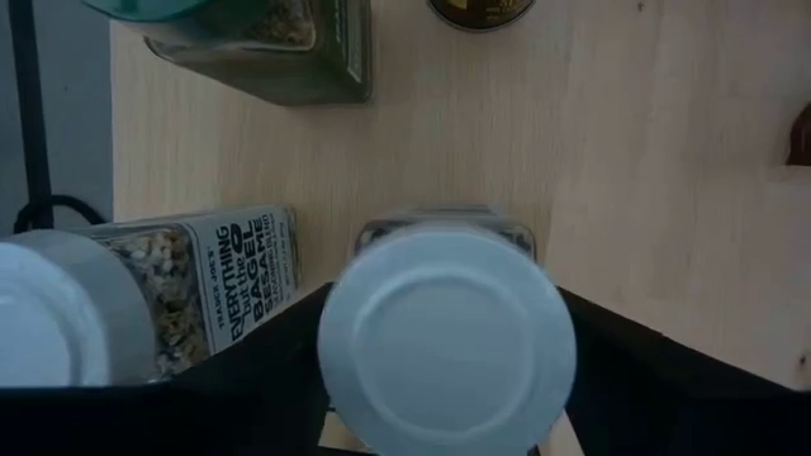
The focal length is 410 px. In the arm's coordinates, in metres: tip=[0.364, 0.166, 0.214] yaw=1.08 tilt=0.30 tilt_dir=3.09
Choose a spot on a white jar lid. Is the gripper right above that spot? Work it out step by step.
White jar lid: pixel (444, 341)
Going straight down, the gripper lands at: (446, 303)
Gap right in the image ≈ 0.001 m
Gap up in the image ≈ 0.003 m
Image right, in the arm's axes = (cos(yaw), sin(yaw)) = (cos(1.08), sin(1.08)) = (0.471, 0.882)
Image up, in the arm's axes = (-sin(yaw), cos(yaw)) = (-0.882, 0.471)
Move = gap right * image right + gap up * image up = 0.001 * (0.471, 0.882) + 0.003 * (-0.882, 0.471) = (-0.002, 0.002) m
Goal = tip + move = (0.364, 0.166) + (-0.002, 0.002) = (0.362, 0.168) m
Length of the move = sqrt((-0.002)^2 + 0.002^2) = 0.003 m
Lined up (within 0.02 m)? 0.003 < 0.02, so yes
